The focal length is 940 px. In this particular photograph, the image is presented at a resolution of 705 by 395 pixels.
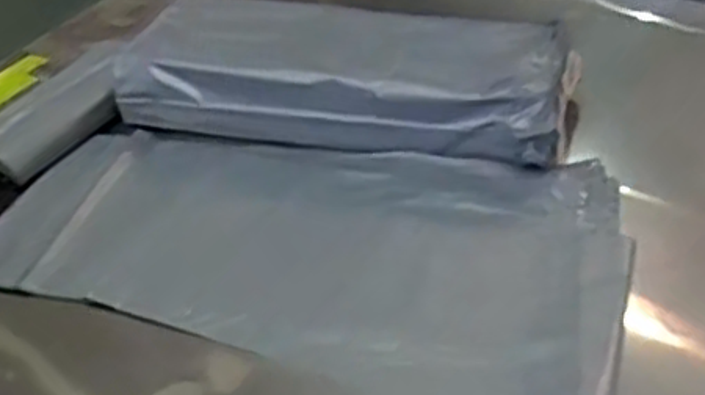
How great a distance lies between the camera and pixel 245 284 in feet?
3.70

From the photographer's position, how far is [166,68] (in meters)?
1.30

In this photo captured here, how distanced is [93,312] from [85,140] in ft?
1.17

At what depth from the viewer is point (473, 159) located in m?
1.22

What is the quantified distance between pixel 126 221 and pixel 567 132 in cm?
59.5

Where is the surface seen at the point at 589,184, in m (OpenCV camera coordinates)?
(0.289, -0.016, 1.153)

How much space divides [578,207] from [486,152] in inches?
6.07

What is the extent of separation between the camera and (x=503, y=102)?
1.15 m

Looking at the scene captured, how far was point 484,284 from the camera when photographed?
108.4cm

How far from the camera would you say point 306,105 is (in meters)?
1.26

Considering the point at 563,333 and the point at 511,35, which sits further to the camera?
the point at 511,35

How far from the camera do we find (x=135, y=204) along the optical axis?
1.15 metres

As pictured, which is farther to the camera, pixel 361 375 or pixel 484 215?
pixel 484 215

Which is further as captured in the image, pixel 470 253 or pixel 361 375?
pixel 470 253

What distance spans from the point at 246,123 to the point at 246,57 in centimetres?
9.0

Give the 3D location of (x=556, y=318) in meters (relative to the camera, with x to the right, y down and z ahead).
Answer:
(0.217, 0.129, 1.004)

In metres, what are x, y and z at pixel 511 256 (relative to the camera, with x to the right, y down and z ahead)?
(0.181, 0.067, 1.076)

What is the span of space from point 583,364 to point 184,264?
18.92 inches

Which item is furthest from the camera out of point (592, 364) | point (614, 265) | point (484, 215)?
point (484, 215)

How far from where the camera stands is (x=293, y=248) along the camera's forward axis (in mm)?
1153

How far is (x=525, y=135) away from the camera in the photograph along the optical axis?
116.8 centimetres

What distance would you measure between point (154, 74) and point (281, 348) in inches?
19.35

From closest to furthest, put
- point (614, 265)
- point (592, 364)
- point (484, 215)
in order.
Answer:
point (592, 364), point (614, 265), point (484, 215)
